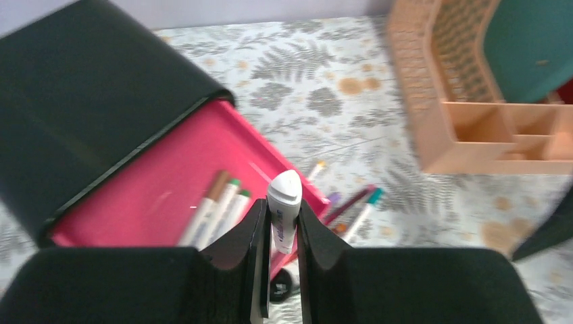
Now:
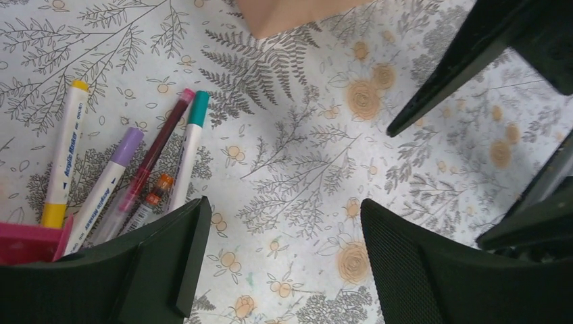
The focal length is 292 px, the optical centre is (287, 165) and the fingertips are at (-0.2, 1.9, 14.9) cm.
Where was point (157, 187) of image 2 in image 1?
[336, 229]
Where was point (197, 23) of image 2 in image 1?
[388, 154]
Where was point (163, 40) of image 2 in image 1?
[366, 157]
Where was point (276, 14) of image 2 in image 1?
[440, 161]
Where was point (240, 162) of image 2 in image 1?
[389, 239]
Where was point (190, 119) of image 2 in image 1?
[368, 201]
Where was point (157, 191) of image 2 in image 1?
[336, 231]
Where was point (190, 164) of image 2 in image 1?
[357, 226]
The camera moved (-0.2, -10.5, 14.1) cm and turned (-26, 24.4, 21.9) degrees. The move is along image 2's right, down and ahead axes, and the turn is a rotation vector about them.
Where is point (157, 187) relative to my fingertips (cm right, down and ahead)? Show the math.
Match in image 1: (336, 229)
Lens distortion: small
With the camera's turn undone = (336, 229) rotated by (26, -24.4, -21.9) degrees = (205, 97)
Disparity in y = 97 - 187 = -90 px
Pixels from centre = 97 - 165 = -68 px
Depth = (focal length * move down - pixels from centre * move ahead) / disparity = (292 * (-10.5) - (-68) * 14.1) / (-90) = (-3066 - (-958.8)) / (-90) = -2107.2 / (-90) = 23.4 cm
Right of the camera: about -10.6 cm
Down from the camera: about 1.9 cm
From the fingertips = (right, down, depth) - fingertips = (-10.6, 1.9, 23.4) - (-0.2, 1.9, 14.9) = (-10.4, 0.0, 8.5) cm
Between the fingers? no
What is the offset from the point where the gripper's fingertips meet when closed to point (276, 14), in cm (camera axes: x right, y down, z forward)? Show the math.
Match in image 1: (440, 161)
Lens distortion: small
With the camera's turn undone = (440, 161) rotated by (26, -24.4, -21.9) degrees = (277, -10)
Disparity in y = -10 - 14 = -24 px
Pixels from centre = -10 - 165 = -175 px
Depth = (focal length * move down - pixels from centre * move ahead) / disparity = (292 * (-10.5) - (-175) * 14.1) / (-24) = (-3066 - (-2467.5)) / (-24) = -598.5 / (-24) = 24.9 cm
Right of the camera = (x - centre x) * depth / focal length = (276 - 287) * 24.9 / 292 = -0.9 cm
Down from the camera = (y - centre y) * depth / focal length = (14 - 165) * 24.9 / 292 = -12.9 cm
From the fingertips = (right, down, depth) - fingertips = (-0.9, -12.9, 24.9) - (-0.2, 1.9, 14.9) = (-0.7, -14.8, 10.0) cm
Between the fingers? no
